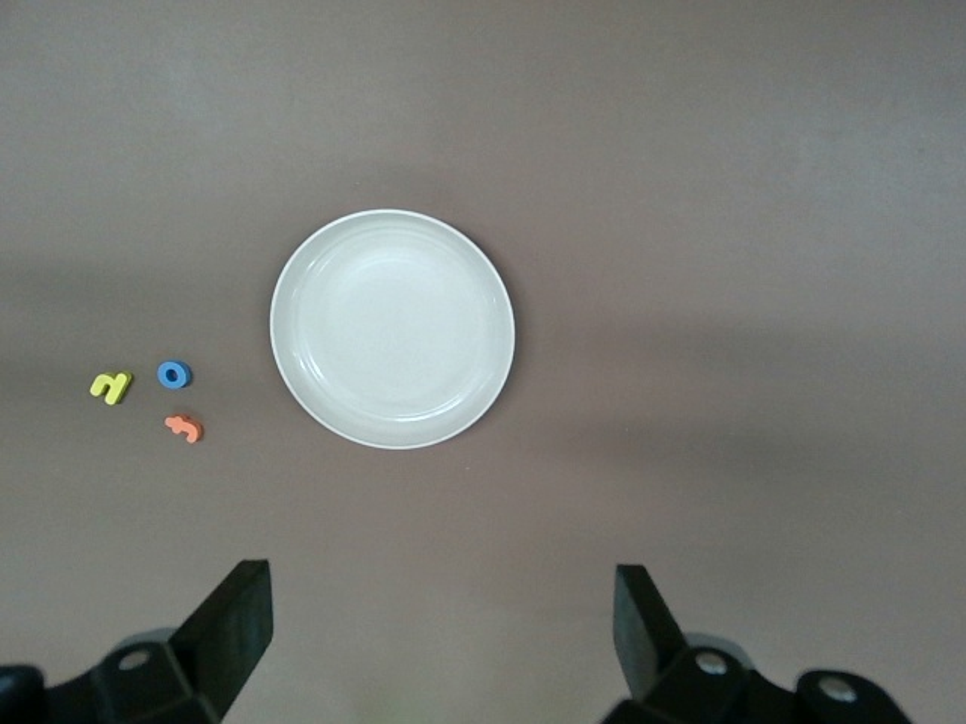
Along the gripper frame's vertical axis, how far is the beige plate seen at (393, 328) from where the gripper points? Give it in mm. Move the gripper 52 mm up.
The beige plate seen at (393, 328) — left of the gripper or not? Yep
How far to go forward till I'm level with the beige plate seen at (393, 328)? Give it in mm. Roughly 333 mm ahead of the tips.
